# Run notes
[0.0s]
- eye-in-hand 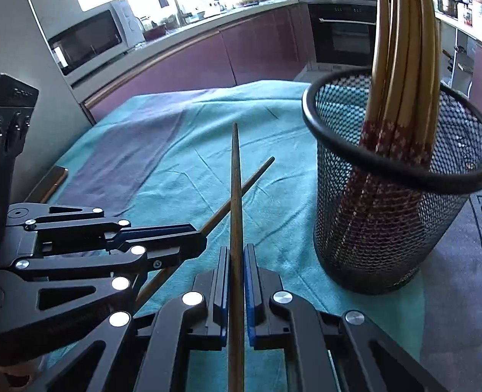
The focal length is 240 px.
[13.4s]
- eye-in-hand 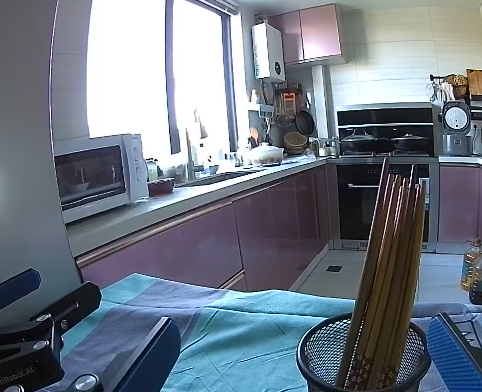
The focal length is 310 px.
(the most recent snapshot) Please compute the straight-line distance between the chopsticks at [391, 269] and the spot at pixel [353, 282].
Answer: About 188.2 cm.
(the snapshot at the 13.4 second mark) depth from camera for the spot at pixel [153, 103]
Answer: Roughly 179.8 cm.
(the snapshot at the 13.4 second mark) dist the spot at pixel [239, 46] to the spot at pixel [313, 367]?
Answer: About 263.0 cm apart.
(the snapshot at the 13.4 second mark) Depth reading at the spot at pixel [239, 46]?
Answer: Approximately 240.5 cm.
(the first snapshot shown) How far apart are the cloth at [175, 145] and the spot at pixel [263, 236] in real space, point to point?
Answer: Close to 16.6 cm.
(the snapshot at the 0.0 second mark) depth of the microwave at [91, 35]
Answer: Roughly 57.5 cm from the viewpoint.
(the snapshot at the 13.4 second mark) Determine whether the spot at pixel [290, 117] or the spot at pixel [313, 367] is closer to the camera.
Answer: It looks like the spot at pixel [313, 367] is nearer.
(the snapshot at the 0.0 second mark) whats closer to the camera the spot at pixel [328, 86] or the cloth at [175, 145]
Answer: That would be the spot at pixel [328, 86].
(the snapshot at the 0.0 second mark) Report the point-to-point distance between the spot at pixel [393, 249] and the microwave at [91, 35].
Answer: Straight line: 99.8 cm.
